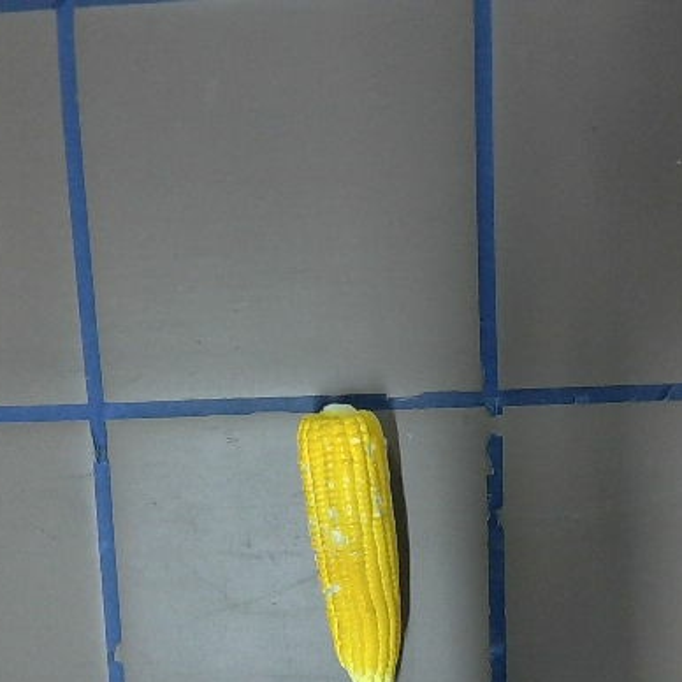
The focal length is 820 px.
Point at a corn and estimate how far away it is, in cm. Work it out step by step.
Pixel: (341, 447)
Endpoints: (317, 565), (397, 555)
Size in the image = √((397 − 317)² + (565 − 555)²) = 81 px
Actual size ≈ 4.6 cm
Distance = focal length × actual size / size in the image = 820 × 4.6 / 81 = 46.6 cm
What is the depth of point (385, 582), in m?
0.464
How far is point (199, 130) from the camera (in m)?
0.475
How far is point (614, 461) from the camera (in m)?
0.489
